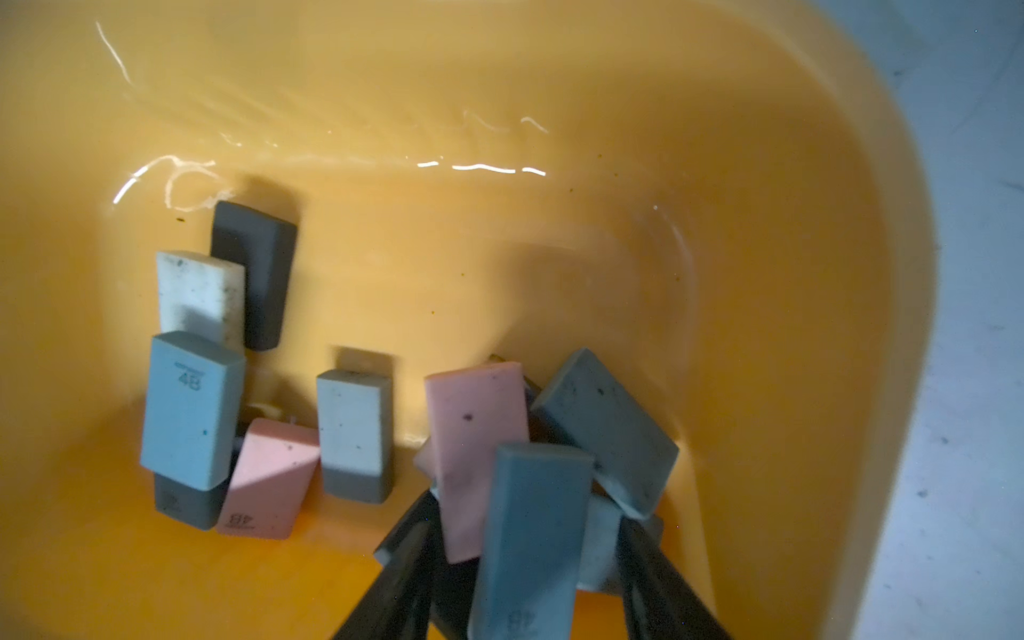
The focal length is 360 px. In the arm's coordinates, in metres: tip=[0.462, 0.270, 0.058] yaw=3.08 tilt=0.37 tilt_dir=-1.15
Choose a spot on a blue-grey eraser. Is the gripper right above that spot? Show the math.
Blue-grey eraser: at (524, 596)
Going straight down, the gripper lands at: (518, 536)
Gap right in the picture ≈ 0.004 m
Gap up in the picture ≈ -0.005 m
Picture right, in the arm's axes = (cos(yaw), sin(yaw)) = (cos(3.08), sin(3.08)) = (-0.998, 0.062)
Picture up, in the arm's axes = (-sin(yaw), cos(yaw)) = (-0.062, -0.998)
Move = gap right × picture right + gap up × picture up = 0.004 × (-0.998, 0.062) + (-0.005) × (-0.062, -0.998) = (-0.004, 0.005) m
Goal = tip + move = (0.462, 0.270) + (-0.004, 0.005) = (0.458, 0.275) m
Length of the move = √((-0.004)² + 0.005²) = 0.006 m
Lined up (within 0.02 m)? 0.006 < 0.02, so yes
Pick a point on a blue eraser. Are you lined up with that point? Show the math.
Blue eraser: at (197, 372)
Going straight down, the gripper lands at: (518, 536)
Gap right in the picture ≈ -0.100 m
Gap up in the picture ≈ 0.036 m
Picture right, in the arm's axes = (cos(yaw), sin(yaw)) = (cos(3.08), sin(3.08)) = (-0.998, 0.062)
Picture up, in the arm's axes = (-sin(yaw), cos(yaw)) = (-0.062, -0.998)
Move = gap right × picture right + gap up × picture up = -0.100 × (-0.998, 0.062) + 0.036 × (-0.062, -0.998) = (0.098, -0.042) m
Goal = tip + move = (0.462, 0.270) + (0.098, -0.042) = (0.560, 0.228) m
Length of the move = √(0.098² + (-0.042)²) = 0.107 m
Lined up (within 0.02 m)? 0.107 ≥ 0.02, so no
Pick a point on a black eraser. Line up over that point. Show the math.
Black eraser: at (254, 238)
Going straight down, the gripper lands at: (518, 536)
Gap right in the picture ≈ -0.094 m
Gap up in the picture ≈ 0.074 m
Picture right, in the arm's axes = (cos(yaw), sin(yaw)) = (cos(3.08), sin(3.08)) = (-0.998, 0.062)
Picture up, in the arm's axes = (-sin(yaw), cos(yaw)) = (-0.062, -0.998)
Move = gap right × picture right + gap up × picture up = -0.094 × (-0.998, 0.062) + 0.074 × (-0.062, -0.998) = (0.089, -0.080) m
Goal = tip + move = (0.462, 0.270) + (0.089, -0.080) = (0.551, 0.190) m
Length of the move = √(0.089² + (-0.080)²) = 0.120 m
Lined up before the move (within 0.02 m)? 0.120 ≥ 0.02, so no
